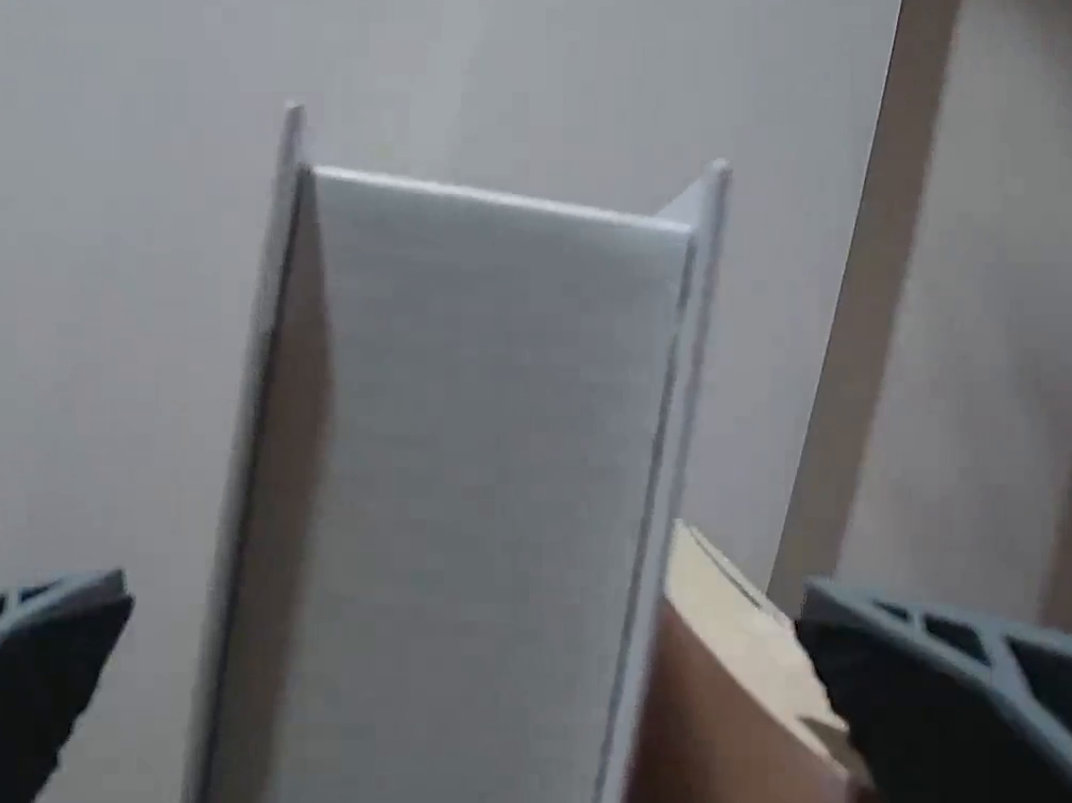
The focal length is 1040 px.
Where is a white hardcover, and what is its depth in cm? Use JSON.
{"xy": [444, 566], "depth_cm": 9.5}
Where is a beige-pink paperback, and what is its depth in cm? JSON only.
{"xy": [752, 718], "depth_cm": 12.9}
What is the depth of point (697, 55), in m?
1.245
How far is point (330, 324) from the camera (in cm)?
9.5
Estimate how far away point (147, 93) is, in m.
1.416
